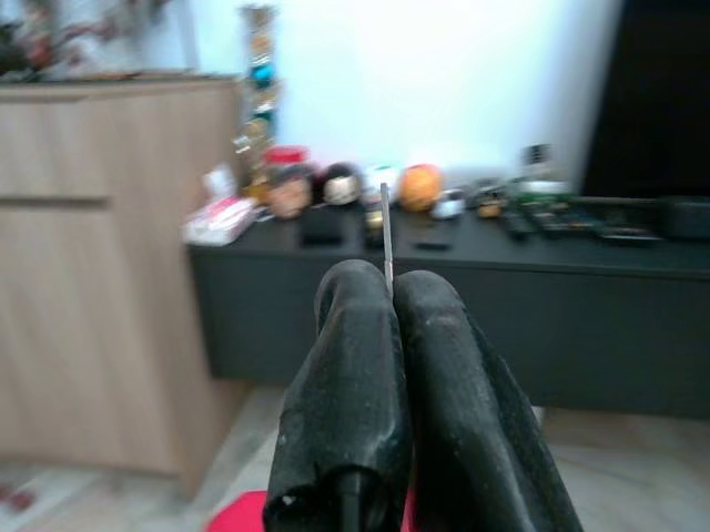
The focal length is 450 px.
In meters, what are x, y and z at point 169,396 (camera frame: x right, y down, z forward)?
(-0.352, 0.263, 0.861)

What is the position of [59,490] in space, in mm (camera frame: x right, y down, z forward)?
(-647, 512, 993)

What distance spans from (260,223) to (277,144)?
0.288m

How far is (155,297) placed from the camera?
0.814 m

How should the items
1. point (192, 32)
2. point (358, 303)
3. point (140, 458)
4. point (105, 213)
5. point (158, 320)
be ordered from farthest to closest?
1. point (192, 32)
2. point (140, 458)
3. point (158, 320)
4. point (105, 213)
5. point (358, 303)

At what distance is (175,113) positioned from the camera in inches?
33.33

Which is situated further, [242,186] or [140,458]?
[242,186]

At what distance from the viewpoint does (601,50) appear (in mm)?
982

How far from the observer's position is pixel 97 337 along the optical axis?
0.813 m

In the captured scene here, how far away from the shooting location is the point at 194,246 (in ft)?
2.903

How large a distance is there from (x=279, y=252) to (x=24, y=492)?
78.2 centimetres

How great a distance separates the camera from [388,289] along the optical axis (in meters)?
0.090

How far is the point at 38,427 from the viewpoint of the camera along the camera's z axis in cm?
93.1

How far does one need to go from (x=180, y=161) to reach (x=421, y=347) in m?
0.897

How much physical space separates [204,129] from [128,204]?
30.0cm

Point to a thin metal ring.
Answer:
[385, 227]

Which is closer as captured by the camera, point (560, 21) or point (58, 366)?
point (58, 366)

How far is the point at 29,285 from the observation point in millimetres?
784
